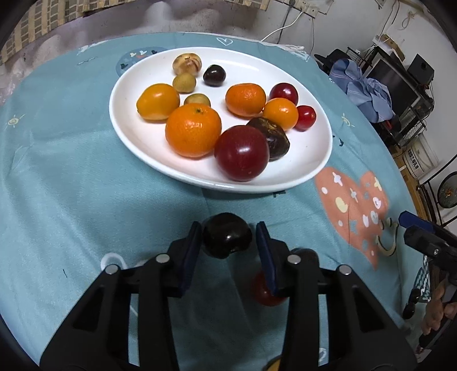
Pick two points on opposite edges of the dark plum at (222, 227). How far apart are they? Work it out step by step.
Real span: about 2.8 cm
Opposite edges: (217, 214), (233, 253)
Span in pixels = sqrt((233 - 217)^2 + (253 - 214)^2) = 42 px
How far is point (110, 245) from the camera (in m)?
0.099
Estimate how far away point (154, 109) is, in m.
0.137
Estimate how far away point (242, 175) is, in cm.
12.2
